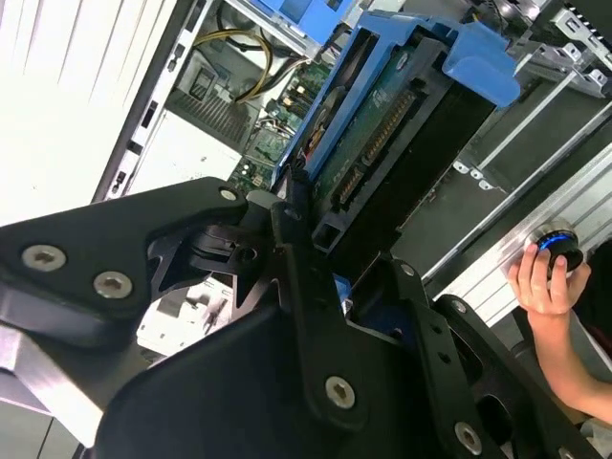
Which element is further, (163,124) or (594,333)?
(594,333)

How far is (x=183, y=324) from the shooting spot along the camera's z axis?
706mm

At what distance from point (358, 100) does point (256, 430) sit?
0.368 ft

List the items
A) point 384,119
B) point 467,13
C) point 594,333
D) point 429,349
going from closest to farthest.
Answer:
1. point 429,349
2. point 384,119
3. point 467,13
4. point 594,333

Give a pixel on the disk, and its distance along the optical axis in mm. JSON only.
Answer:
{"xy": [382, 143], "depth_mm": 110}

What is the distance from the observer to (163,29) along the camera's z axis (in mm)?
288

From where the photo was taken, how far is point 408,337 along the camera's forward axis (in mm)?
92

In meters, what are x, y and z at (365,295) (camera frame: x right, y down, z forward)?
(0.020, 0.022, 0.126)

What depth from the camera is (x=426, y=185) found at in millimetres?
112

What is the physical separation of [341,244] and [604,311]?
98.3cm

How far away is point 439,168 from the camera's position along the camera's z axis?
0.359ft

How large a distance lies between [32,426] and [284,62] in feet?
4.561

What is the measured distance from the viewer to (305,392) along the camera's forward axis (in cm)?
6.1

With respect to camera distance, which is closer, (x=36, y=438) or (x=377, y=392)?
(x=377, y=392)

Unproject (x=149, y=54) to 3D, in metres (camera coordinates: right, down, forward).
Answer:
(-0.122, -0.136, 0.297)

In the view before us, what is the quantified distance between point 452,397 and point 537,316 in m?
0.668

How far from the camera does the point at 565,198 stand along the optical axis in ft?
1.801

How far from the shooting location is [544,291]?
552mm
